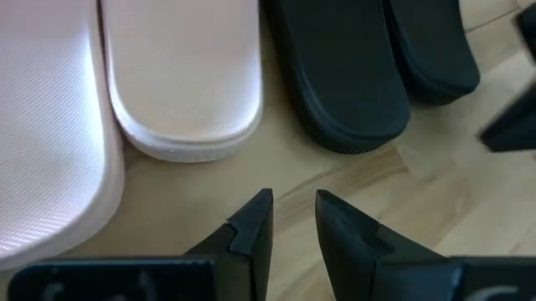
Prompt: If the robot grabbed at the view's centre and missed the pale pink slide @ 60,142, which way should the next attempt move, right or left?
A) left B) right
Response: A) left

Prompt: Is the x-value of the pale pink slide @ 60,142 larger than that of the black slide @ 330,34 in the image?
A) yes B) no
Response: B) no

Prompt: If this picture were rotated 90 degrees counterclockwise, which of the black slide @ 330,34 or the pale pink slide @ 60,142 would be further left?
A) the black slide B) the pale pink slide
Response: A) the black slide

